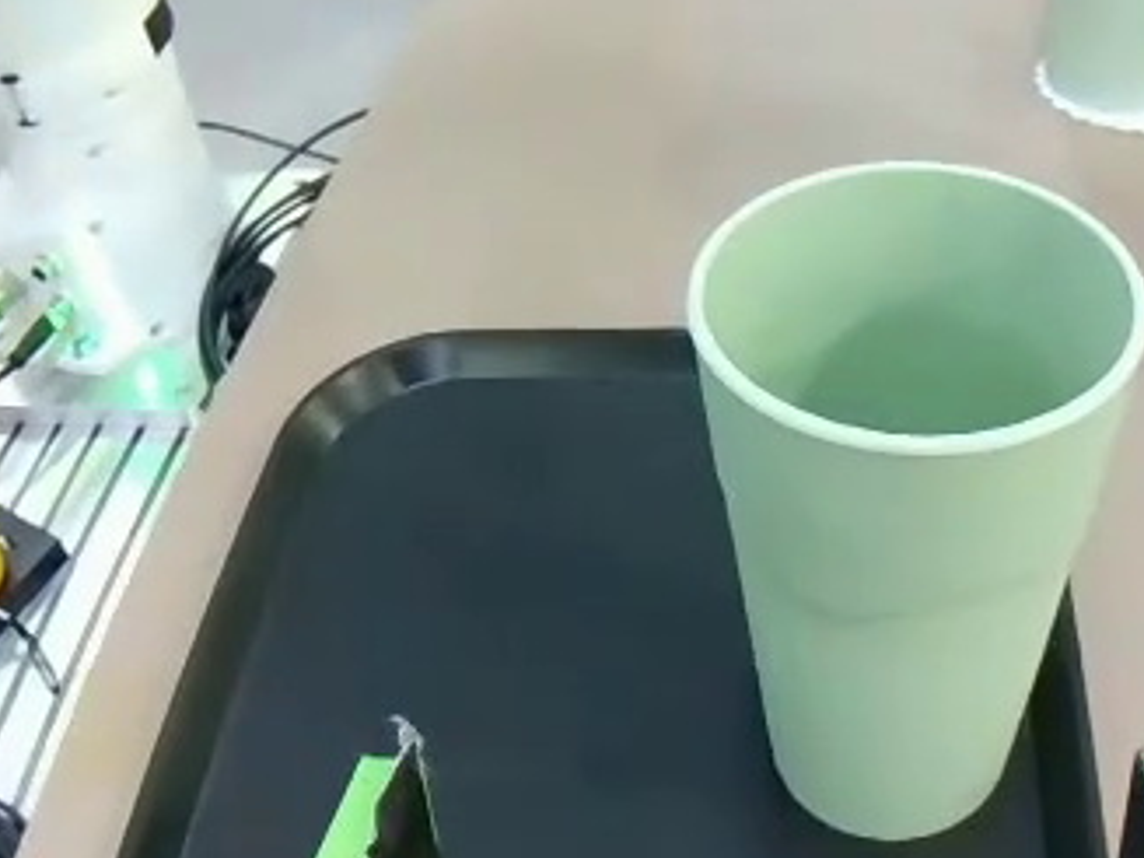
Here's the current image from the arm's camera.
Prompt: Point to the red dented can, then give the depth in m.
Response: Red dented can not visible

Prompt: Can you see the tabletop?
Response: Yes

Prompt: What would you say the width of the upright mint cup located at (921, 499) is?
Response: 0.074 m

